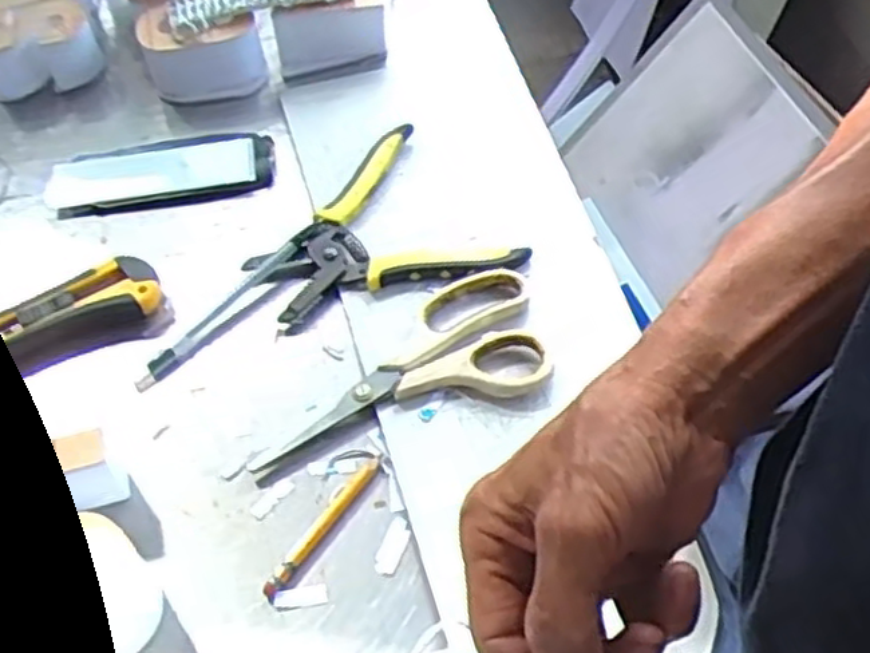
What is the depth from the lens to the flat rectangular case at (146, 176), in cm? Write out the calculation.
Edge pixels: (44, 190), (275, 159)
Real size across the view ≈ 15.9 cm
Size in the image = √((275 - 44)² + (190 - 159)²) = 233 px
Focal length ≈ 900 px
Depth = focal length · real size / size in the image = 900 · 15.9 / 233 = 61.4 cm
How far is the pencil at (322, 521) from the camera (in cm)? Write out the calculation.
Edge pixels: (378, 457), (266, 596)
Real size across the view ≈ 9.2 cm
Size in the image = √((378 - 266)² + (596 - 457)²) = 179 px
Depth = focal length · real size / size in the image = 900 · 9.2 / 179 = 46.3 cm
